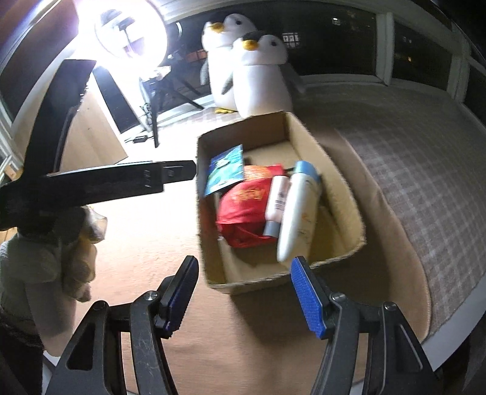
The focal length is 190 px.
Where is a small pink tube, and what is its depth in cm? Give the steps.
Position in the image: (277, 197)
Edges: (268, 236), (282, 175)
Size in the image = √((282 − 268)² + (236 − 175)²) = 63 px
True size ≈ 7.4 cm
Distance = focal length × true size / size in the image = 190 × 7.4 / 63 = 22.3 cm
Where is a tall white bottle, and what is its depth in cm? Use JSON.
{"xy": [299, 209], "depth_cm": 19.3}
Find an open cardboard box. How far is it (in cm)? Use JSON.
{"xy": [252, 128], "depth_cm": 31.6}
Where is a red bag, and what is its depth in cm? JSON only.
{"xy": [243, 207], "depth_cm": 22.2}
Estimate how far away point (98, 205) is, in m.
0.393
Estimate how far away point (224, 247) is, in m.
0.251
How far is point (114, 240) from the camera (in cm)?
31.5
